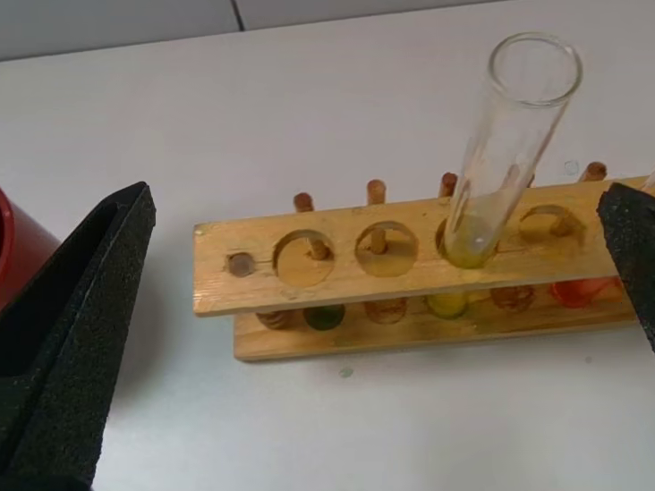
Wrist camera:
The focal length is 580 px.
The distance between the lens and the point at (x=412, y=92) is 35.0 cm.
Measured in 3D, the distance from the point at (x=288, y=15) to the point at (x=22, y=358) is 33.5 cm.
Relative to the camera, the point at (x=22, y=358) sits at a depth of 8.2 cm.
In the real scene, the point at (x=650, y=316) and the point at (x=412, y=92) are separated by 26.7 cm, point to point.
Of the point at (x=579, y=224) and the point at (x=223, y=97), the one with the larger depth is the point at (x=223, y=97).
